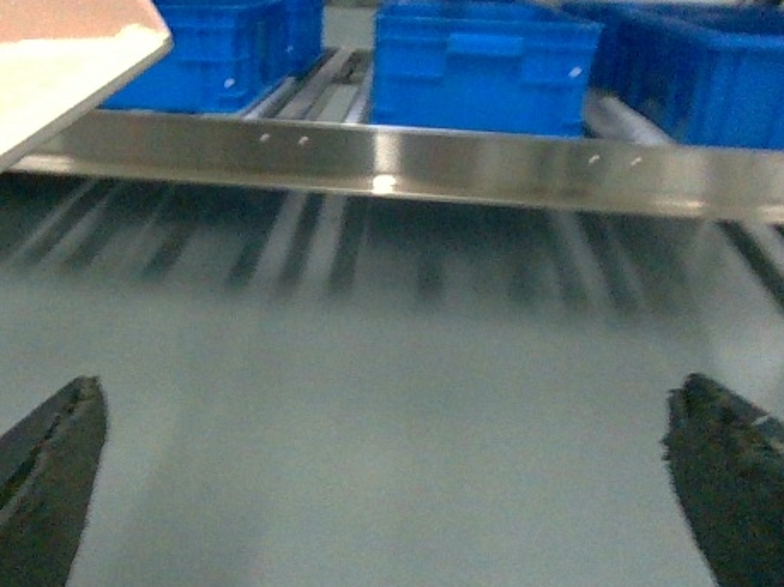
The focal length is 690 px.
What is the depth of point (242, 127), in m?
1.038
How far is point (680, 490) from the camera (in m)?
0.098
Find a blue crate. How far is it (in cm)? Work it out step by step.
Location: (464, 60)
Edge pixels: (376, 55), (587, 70)
Apparent size = sqrt((587 - 376)^2 + (70 - 55)^2) = 212 px
Real size: about 30.1 cm
Distance = focal length * real size / apparent size = 690 * 30.1 / 212 = 98.0 cm
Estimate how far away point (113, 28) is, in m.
0.311
